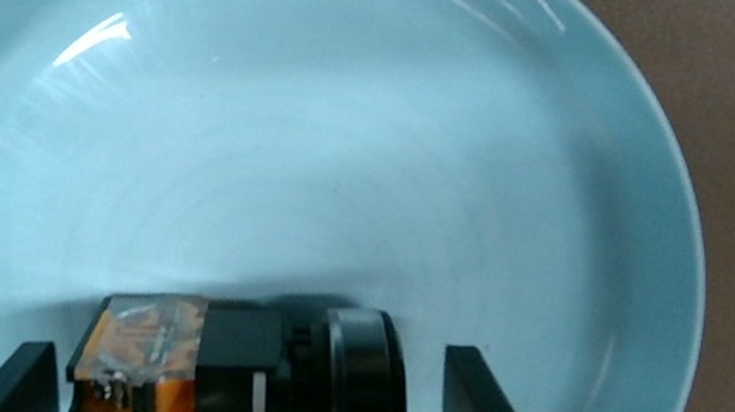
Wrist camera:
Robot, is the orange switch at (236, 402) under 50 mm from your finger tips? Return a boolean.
True
